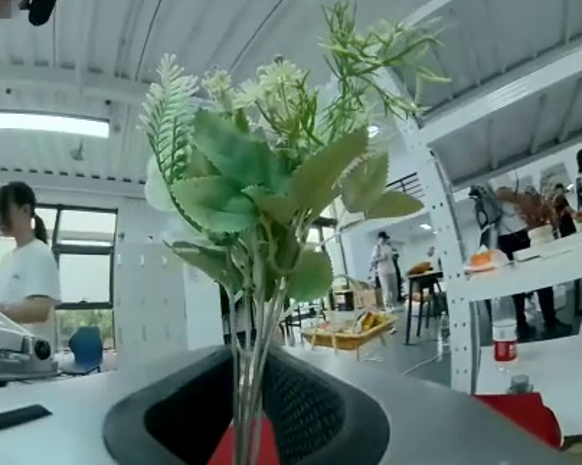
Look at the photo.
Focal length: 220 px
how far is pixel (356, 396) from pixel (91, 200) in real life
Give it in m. Approx. 3.94 metres
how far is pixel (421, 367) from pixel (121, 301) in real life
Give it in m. Approx. 3.12 metres
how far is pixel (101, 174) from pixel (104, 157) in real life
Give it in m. Approx. 0.48 metres
